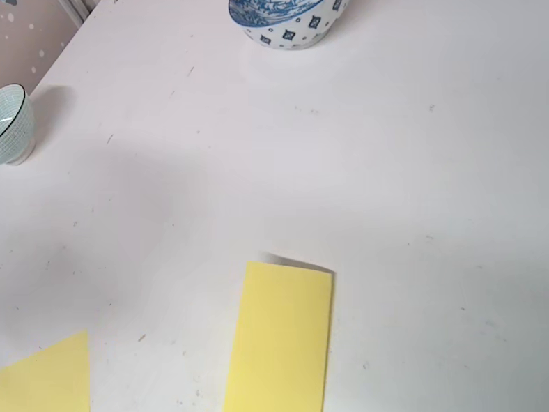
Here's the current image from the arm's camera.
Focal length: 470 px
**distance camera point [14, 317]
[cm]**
41.5

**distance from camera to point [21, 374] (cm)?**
37.3

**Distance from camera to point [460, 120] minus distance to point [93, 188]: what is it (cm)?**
-10.3

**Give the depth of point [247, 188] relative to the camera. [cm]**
41.2

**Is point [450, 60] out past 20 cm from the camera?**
Yep.

